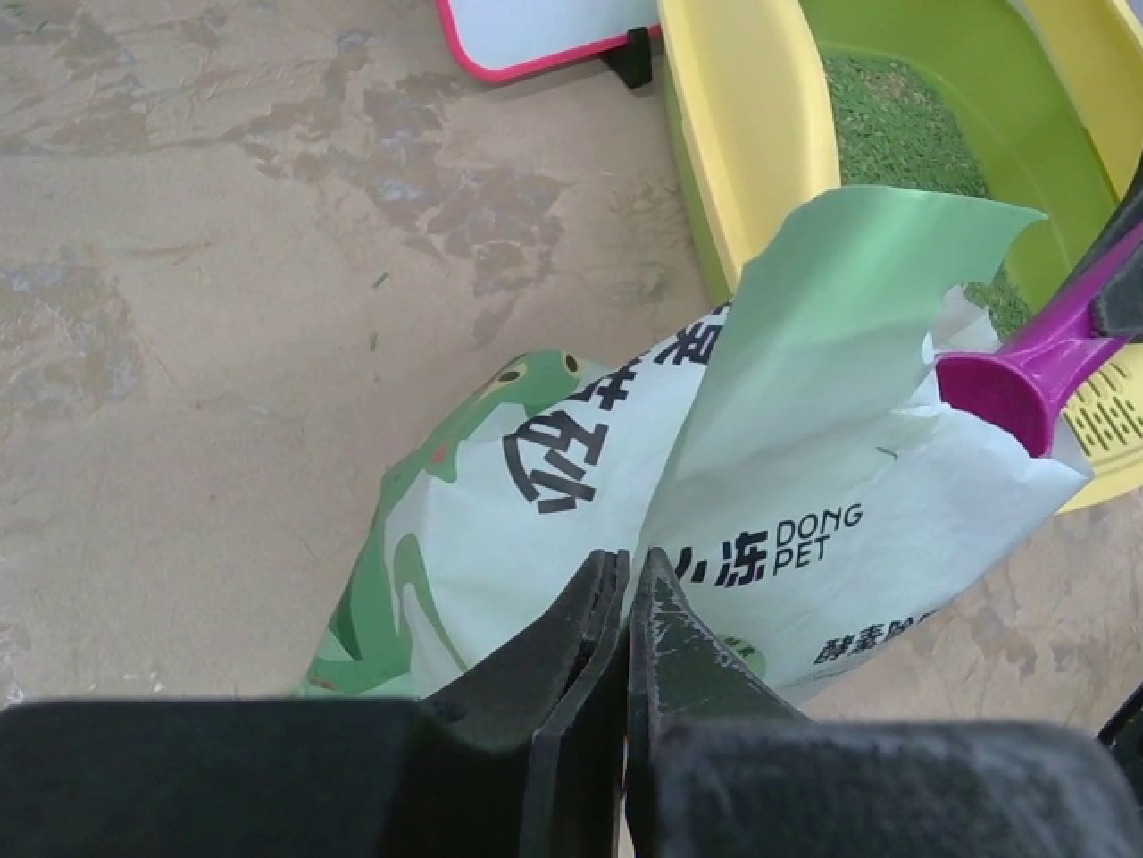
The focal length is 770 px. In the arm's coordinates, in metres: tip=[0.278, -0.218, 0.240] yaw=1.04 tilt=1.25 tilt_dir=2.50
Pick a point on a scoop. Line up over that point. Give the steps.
Scoop: at (1009, 385)
Going straight down, the gripper lands at: (495, 679)
Error right in the picture ≈ 0.118 m
Error up in the picture ≈ 0.066 m
Picture right, in the arm's axes = (cos(yaw), sin(yaw)) = (cos(1.04), sin(1.04)) = (0.506, 0.862)
Picture up, in the arm's axes = (-sin(yaw), cos(yaw)) = (-0.862, 0.506)
Move = error right × picture right + error up × picture up = 0.118 × (0.506, 0.862) + 0.066 × (-0.862, 0.506) = (0.003, 0.135) m
New position = tip + move = (0.278, -0.218) + (0.003, 0.135) = (0.281, -0.083) m
Distance to move = √(0.003² + 0.135²) = 0.135 m
Already lined up (within 0.02 m)? 0.135 ≥ 0.02, so no
